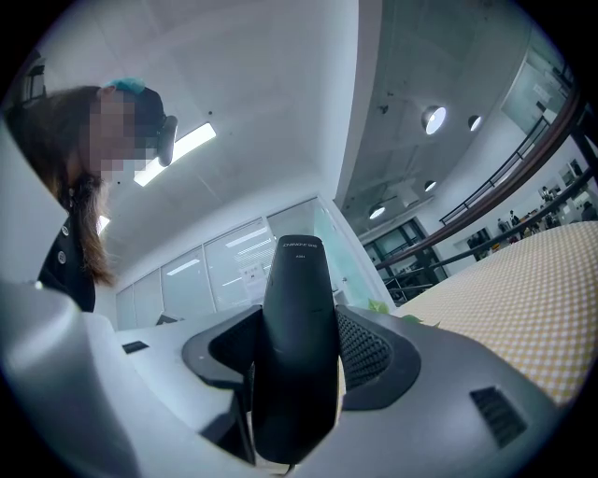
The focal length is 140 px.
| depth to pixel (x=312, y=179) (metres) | 2.27 |
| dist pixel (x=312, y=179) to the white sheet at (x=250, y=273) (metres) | 1.77 |
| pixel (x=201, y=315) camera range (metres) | 1.62 |
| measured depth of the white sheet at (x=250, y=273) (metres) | 1.81 |
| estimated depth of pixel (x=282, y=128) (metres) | 2.05 |
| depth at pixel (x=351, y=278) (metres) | 2.12 |
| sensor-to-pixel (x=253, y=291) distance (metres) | 1.71 |
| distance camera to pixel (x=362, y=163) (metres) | 3.36 |
